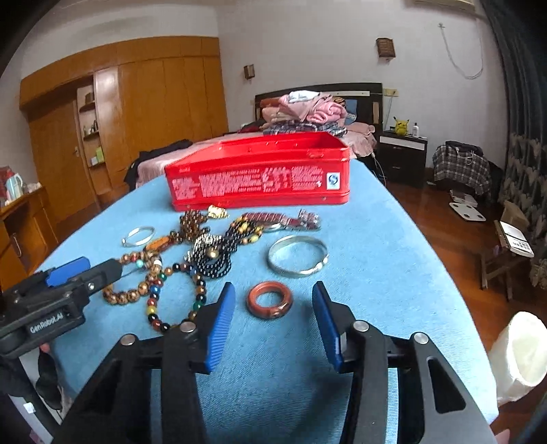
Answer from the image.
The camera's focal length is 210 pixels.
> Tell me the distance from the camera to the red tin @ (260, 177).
The depth is 0.240 m.
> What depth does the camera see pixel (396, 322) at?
The camera is 0.101 m from pixel (396, 322).
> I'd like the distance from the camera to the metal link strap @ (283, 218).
Around 0.214 m.
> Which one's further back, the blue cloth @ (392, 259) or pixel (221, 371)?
The blue cloth @ (392, 259), I'd say.
